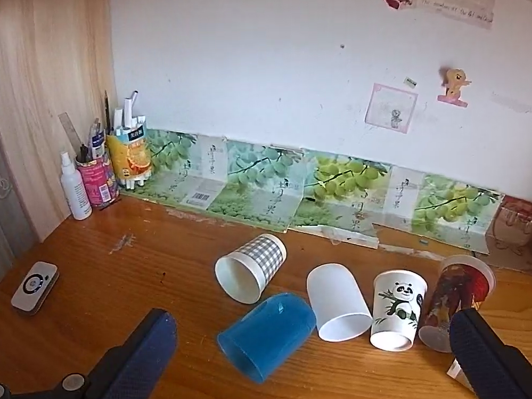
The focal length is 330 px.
If this photo were flipped left to right, would the spray bottle at 75,186 appear to the right or left of the plain white cup at 337,302? right
If you had to point to where the panda cup at 395,309 is, would you point right or left of centre? right
After rotating the image a quarter turn to the right, would the white remote at 34,287 sit below or above the red printed cup at 456,302? above
Which would be the incorrect pick if the instruction was 'take the one on the left in this view', the white remote at 34,287 or the plain white cup at 337,302? the plain white cup
To push the spray bottle at 75,186 away from the panda cup at 395,309, should I put my hand on the right or left side of the spray bottle at 75,186, as seen from the camera? right
